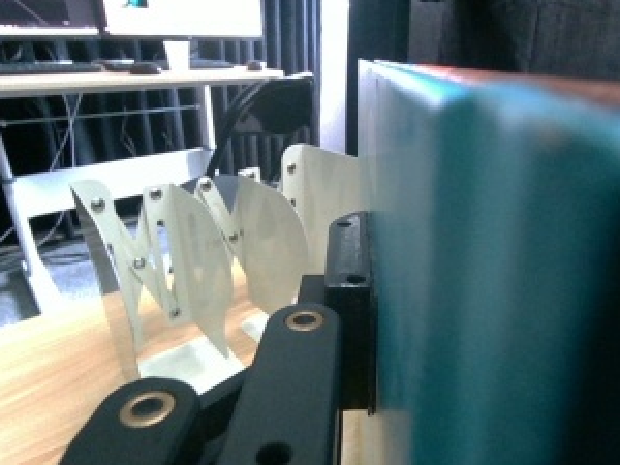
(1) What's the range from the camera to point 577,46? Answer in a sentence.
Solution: From the viewpoint of this photo, point 577,46 is 1.2 m away.
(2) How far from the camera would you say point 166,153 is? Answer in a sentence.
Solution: Point 166,153 is at a depth of 2.0 m.
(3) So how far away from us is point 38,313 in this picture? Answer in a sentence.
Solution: The estimated depth of point 38,313 from the camera is 1.6 m.
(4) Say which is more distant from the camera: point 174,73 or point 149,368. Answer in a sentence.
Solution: When point 174,73 and point 149,368 are compared by camera distance, the farther is point 174,73.
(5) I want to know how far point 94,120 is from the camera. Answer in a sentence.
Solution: Point 94,120 appears at a camera distance of 2.0 m.
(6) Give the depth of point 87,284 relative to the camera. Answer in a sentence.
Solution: The z-distance from the camera to point 87,284 is 1.7 m.
